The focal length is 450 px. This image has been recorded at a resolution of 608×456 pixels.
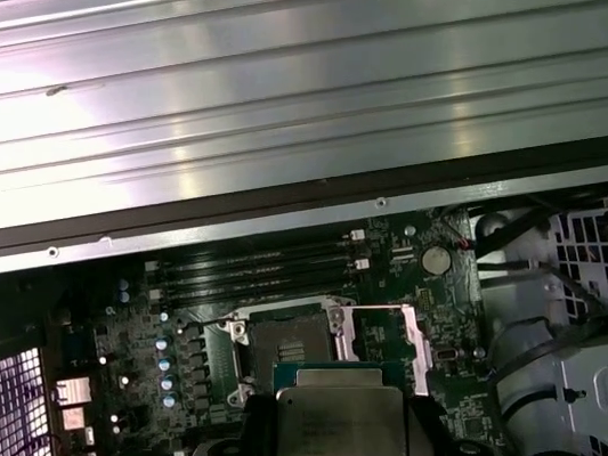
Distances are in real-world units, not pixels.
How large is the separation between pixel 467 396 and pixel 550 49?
0.924ft

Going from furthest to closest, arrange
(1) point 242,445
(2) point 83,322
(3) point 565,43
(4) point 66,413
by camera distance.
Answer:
(3) point 565,43, (2) point 83,322, (4) point 66,413, (1) point 242,445

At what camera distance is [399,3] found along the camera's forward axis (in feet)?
1.20

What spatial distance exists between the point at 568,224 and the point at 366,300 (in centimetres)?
15.1

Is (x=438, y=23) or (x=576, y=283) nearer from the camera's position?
(x=576, y=283)

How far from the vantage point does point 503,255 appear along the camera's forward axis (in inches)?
13.65

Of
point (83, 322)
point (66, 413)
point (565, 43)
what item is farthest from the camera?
point (565, 43)

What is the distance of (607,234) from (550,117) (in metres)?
0.13

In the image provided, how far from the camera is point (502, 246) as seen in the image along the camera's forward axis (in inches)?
13.56

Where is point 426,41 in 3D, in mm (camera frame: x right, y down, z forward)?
(100, -152, 365)

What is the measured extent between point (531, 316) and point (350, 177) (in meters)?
0.24

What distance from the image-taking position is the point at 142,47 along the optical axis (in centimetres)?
37.3

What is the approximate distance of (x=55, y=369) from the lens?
310 millimetres

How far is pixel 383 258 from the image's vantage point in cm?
33.2

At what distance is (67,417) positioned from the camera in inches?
11.98

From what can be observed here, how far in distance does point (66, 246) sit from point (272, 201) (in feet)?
0.29

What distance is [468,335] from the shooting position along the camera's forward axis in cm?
32.8

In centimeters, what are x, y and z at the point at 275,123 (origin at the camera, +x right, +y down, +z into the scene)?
(-2.3, -8.5, 36.9)

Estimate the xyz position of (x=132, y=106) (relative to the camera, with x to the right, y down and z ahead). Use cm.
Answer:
(-14.2, -10.1, 37.3)

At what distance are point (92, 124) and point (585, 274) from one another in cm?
39.2

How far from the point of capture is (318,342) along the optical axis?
327 mm

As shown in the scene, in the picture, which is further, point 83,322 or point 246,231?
point 83,322

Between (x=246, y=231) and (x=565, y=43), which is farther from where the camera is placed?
(x=565, y=43)
